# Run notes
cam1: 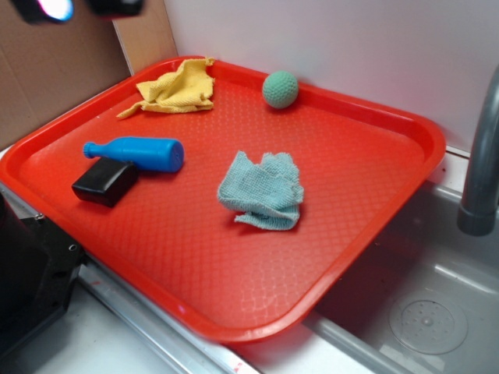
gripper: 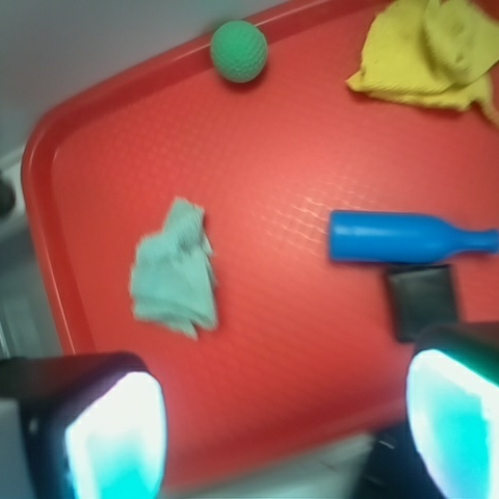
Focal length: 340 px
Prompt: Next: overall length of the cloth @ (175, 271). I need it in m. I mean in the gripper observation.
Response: 0.086

